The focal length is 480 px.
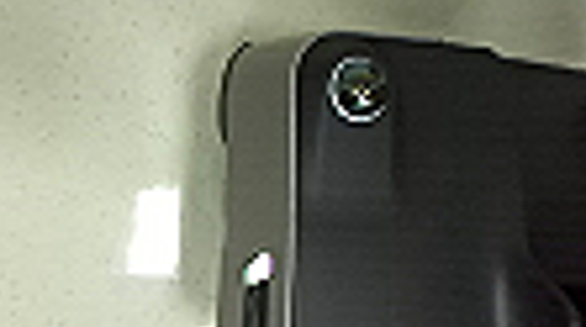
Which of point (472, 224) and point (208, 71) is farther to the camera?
point (208, 71)

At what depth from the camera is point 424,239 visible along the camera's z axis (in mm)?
407

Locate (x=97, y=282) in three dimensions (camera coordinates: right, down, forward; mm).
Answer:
(-257, 156, 635)

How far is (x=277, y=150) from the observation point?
1.329 feet

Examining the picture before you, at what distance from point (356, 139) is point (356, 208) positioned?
56 mm

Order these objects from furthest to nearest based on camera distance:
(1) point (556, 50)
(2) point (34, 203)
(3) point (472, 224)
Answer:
(1) point (556, 50), (2) point (34, 203), (3) point (472, 224)

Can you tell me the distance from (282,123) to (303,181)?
2.11 inches

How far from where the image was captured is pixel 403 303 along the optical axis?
1.292 feet

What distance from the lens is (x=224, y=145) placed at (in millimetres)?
668

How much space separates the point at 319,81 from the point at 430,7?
47.9 cm

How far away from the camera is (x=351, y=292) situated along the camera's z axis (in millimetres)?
382

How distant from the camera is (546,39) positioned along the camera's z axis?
2.830 ft

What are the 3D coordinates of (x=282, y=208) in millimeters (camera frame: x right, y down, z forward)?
(-9, 36, 388)

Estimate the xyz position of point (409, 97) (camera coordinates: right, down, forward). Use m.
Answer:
(0.101, -0.058, 0.418)

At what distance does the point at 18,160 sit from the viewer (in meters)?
0.614

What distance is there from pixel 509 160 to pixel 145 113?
45.8 cm

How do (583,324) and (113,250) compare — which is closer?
(583,324)

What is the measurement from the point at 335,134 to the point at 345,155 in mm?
19

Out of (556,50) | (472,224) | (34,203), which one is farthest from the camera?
(556,50)

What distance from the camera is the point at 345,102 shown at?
38.6cm

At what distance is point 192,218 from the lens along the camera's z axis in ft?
2.185

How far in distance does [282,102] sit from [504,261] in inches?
9.39

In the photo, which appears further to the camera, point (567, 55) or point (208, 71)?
point (567, 55)
